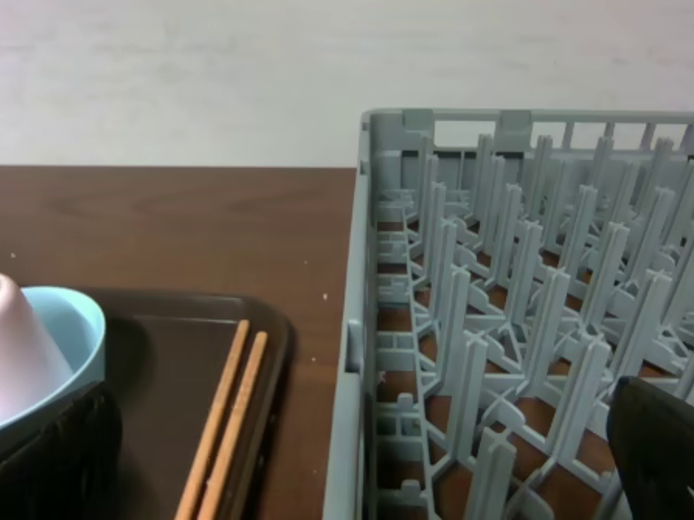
Input: To get rid of the part of the bowl at <86, 331> with a single half-width crop, which side should I cut away, left or right?
Output: Left
Input: If this photo were placed immediately to the left of another photo, would the chopsticks at <235, 421> be closer to the join than to this photo's outer edge?
Output: No
Input: Compared with the left side of the image, does the right side show more or less of the bowl at <86, 331>?
Output: Less
